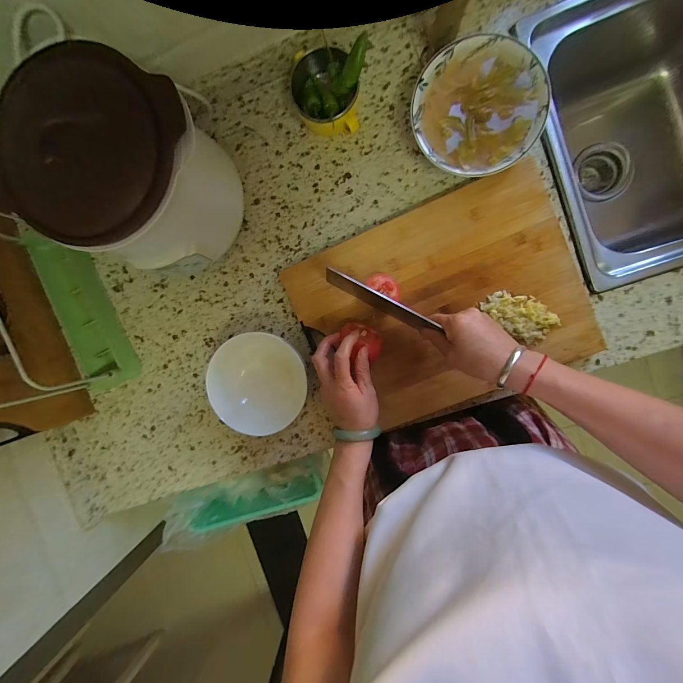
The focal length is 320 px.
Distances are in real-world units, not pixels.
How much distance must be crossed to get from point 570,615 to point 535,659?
0.028 meters

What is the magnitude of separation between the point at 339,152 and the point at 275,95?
130mm

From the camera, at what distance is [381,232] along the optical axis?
1.546 ft

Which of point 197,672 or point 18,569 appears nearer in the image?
point 18,569

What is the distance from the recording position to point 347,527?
37.2 centimetres

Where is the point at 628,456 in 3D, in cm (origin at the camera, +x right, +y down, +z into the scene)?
(26.0, 10.4, 28.7)

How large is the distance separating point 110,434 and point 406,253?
60.1 centimetres

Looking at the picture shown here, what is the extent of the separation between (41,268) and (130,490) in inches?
16.23

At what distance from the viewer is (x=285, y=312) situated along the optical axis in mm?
517

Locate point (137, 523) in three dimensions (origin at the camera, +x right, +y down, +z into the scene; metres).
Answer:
(-0.420, 0.375, 0.653)

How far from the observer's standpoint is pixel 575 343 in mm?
449

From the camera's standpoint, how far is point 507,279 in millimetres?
459

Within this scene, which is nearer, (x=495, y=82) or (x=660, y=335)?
(x=495, y=82)

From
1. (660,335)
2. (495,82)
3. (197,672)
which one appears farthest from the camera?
(197,672)

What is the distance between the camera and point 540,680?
0.143 meters

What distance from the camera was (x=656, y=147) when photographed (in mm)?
635

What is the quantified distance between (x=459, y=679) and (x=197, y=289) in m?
0.544

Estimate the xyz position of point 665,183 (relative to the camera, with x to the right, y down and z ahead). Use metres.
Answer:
(0.658, -0.321, 0.643)

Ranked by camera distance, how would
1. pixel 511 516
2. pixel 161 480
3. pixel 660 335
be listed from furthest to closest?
pixel 161 480, pixel 660 335, pixel 511 516

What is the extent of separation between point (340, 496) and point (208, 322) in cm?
35.0

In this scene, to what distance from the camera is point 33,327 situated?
514 millimetres

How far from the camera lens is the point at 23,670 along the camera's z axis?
1.424 feet
